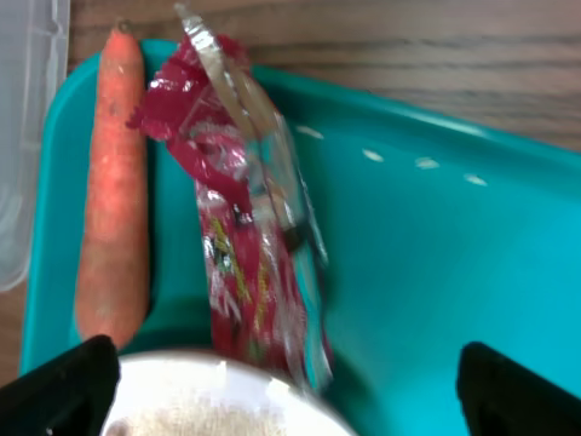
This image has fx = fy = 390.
distance camera to the surface at x=1, y=351 (metres): 0.21
point-to-point distance the surface at x=166, y=160–the surface at x=305, y=98 (metres): 0.07
the surface at x=305, y=98 z distance from camera (metres): 0.14
depth reading for the surface at x=546, y=388 (metres): 0.07
the surface at x=99, y=351 depth (from camera) (metres): 0.09
the surface at x=132, y=196 depth (metres): 0.15
